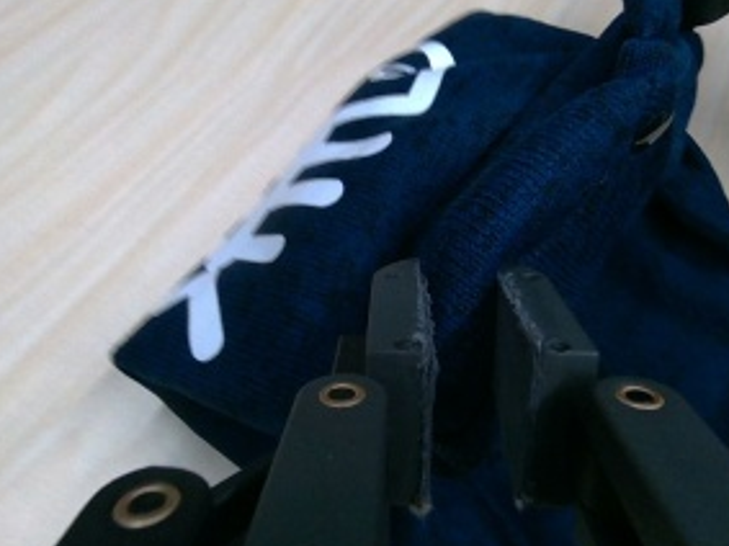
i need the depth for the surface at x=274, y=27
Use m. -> Close to 0.277 m.
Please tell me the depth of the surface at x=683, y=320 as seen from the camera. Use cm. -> The camera is 20.4 cm from the surface at x=683, y=320.
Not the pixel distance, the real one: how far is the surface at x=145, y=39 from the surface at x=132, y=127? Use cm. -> roughly 5.5 cm
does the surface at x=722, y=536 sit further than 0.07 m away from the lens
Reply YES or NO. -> NO
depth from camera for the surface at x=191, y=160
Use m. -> It's roughly 0.235 m from the lens.
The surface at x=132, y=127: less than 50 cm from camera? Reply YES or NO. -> YES
